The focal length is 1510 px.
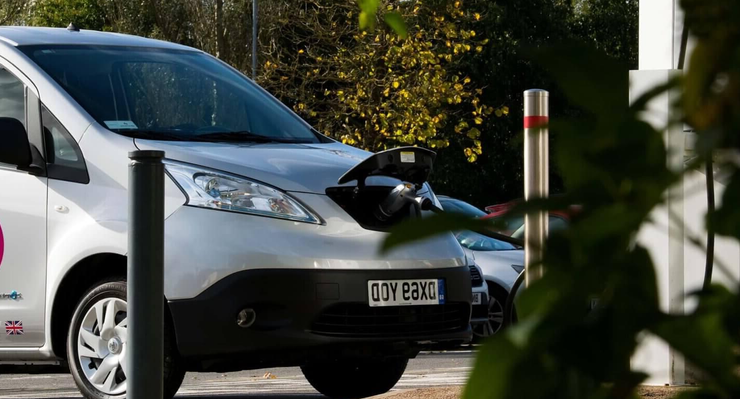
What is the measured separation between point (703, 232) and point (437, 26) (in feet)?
104

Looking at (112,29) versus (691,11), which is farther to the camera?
(112,29)

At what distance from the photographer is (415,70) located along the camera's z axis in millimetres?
32285

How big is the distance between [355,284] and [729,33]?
23.2 ft

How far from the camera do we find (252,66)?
3635cm

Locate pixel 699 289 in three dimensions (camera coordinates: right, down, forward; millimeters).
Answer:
(196, 54, 910)

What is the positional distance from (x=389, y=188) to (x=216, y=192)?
959mm

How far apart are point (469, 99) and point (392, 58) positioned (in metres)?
3.56

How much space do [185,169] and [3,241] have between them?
3.83ft

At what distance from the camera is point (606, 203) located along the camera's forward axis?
2.82 feet

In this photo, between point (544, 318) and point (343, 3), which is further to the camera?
point (343, 3)

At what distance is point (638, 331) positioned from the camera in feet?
2.72

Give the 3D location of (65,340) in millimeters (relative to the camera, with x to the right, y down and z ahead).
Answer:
(-1677, 776, 8216)

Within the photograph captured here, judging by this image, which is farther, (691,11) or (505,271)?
(505,271)

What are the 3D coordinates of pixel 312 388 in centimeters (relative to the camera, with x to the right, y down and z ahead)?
(-42, 139, 1100)

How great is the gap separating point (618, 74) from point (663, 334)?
0.15 m

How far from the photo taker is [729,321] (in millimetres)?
875

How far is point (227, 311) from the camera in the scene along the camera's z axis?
302 inches

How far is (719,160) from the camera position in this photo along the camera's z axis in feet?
2.76

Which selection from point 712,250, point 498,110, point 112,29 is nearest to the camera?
point 712,250

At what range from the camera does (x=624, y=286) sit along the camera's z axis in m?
0.83

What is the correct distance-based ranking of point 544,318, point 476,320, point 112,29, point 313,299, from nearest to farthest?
1. point 544,318
2. point 313,299
3. point 476,320
4. point 112,29

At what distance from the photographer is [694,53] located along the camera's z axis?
839 millimetres
